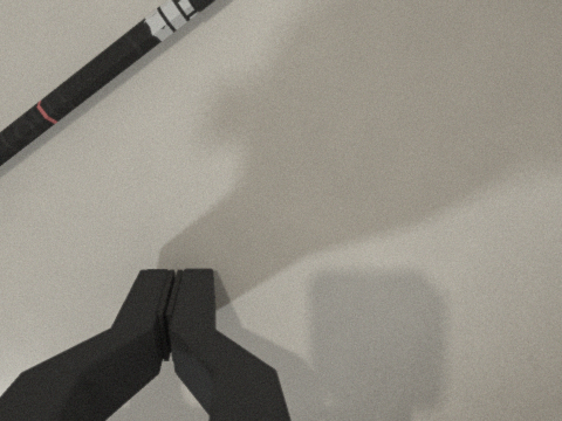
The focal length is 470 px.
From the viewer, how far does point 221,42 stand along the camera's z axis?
137 mm

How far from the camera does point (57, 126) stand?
14.2 cm

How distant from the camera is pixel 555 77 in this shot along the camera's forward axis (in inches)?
5.49

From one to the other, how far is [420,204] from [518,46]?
5.2 centimetres

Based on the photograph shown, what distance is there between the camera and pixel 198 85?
14.0 centimetres

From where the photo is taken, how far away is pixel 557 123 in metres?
0.142

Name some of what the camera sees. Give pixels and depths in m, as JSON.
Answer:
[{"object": "pencil", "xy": [42, 116], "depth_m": 0.134}]

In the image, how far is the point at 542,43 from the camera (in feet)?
0.452

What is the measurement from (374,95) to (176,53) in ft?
0.198

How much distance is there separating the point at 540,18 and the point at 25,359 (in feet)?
0.644

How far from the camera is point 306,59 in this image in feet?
0.454

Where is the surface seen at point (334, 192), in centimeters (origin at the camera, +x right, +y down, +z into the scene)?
(1.6, -0.6, 14.6)

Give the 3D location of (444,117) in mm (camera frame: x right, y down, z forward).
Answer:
(48, -28, 142)

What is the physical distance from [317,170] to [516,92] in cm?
6.1

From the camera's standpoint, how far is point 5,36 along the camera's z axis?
13.7 cm
